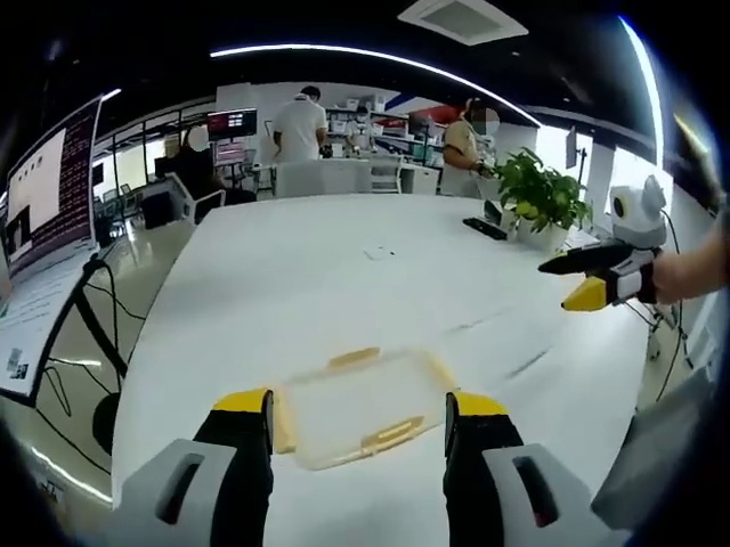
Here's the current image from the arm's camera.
Question: How far off is the container at [358, 403] from whoever took this picture in millimetres? Roughly is fine.
Answer: approximately 228 mm

Question: distance between the bench at [342, 275] and the container at [358, 403] in millimetres? Roughly is fine.
Answer: approximately 255 mm

Question: If you measured from the camera, would the bench at [342, 275] or the spot at [407, 358] be closer?
Answer: the spot at [407, 358]

Question: For this image, determine the depth of the spot at [436, 234]. (in millimetres) Roughly is fine.
Answer: approximately 668 mm

Question: Of the spot at [544, 298] and the spot at [542, 429], is the latter farther from the camera?
Answer: no

Question: How far away from the viewer does the spot at [313, 173] sit in millimetres? Roughly is fine.
Answer: approximately 981 mm

Question: Between the spot at [464, 228] and the spot at [542, 429], what's the distance in millimetres? Roughly is fine.
Answer: approximately 685 mm

